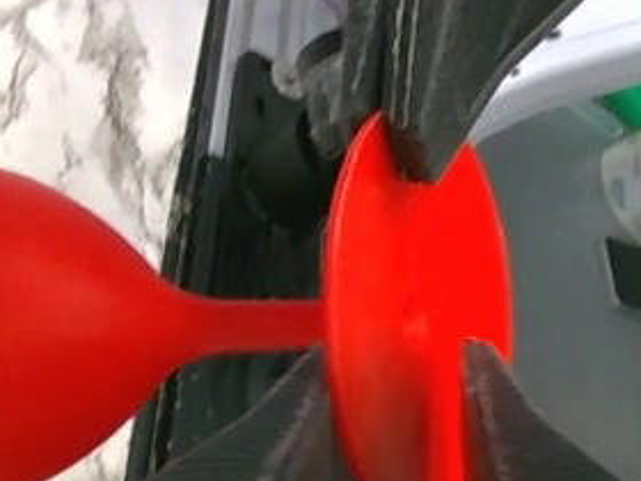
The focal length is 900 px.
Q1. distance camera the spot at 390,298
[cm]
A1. about 13.8cm

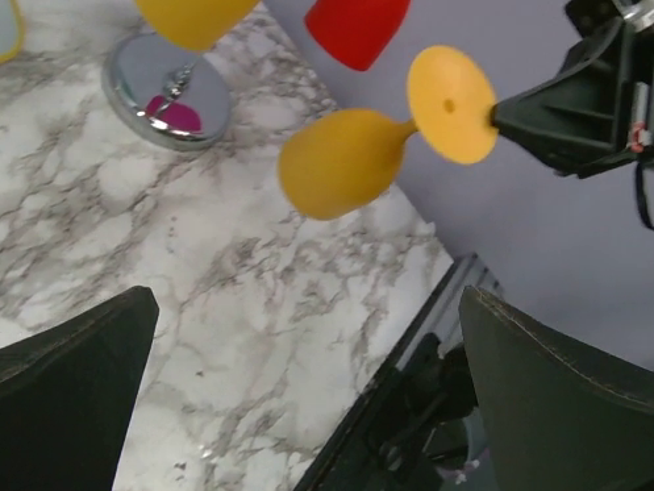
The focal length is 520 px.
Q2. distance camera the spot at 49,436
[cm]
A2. about 9.4cm

